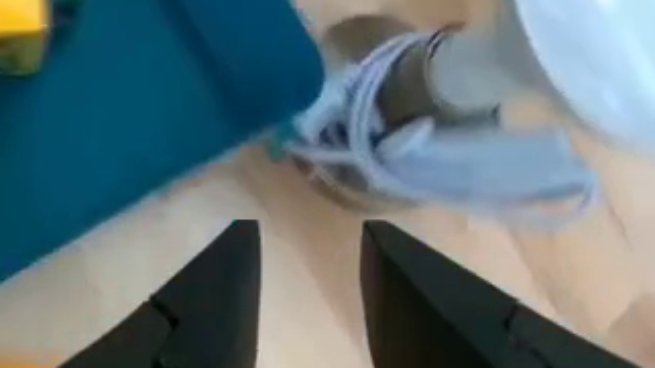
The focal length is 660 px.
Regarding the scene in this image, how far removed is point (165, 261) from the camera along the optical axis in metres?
0.29

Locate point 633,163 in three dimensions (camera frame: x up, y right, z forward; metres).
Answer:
(0.013, 0.184, 0.427)

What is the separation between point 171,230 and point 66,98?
74 mm

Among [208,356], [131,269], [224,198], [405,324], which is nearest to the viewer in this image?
[208,356]

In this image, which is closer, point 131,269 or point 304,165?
point 131,269

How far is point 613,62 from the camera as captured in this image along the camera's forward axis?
6.98 inches

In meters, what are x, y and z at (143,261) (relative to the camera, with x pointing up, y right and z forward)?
(-0.033, -0.080, 0.282)

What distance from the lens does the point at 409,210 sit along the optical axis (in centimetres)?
34.4

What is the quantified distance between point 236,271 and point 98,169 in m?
0.21

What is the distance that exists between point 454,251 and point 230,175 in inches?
5.01

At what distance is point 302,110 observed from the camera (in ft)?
0.84

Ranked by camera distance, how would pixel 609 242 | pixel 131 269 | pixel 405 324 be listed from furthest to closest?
1. pixel 609 242
2. pixel 131 269
3. pixel 405 324

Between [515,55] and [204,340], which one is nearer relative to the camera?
[204,340]

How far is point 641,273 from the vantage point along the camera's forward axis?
41.6 centimetres

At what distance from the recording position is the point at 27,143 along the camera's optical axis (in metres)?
0.27

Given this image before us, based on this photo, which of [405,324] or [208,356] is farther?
[405,324]

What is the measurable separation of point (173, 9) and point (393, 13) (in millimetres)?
124

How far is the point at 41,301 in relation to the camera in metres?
0.26

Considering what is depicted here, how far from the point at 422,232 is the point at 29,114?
0.20m

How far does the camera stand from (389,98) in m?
0.28

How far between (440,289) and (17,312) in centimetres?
22.5

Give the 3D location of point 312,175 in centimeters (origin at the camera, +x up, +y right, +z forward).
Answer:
(0.4, -0.8, 31.7)

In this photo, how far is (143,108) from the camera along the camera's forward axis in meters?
0.29
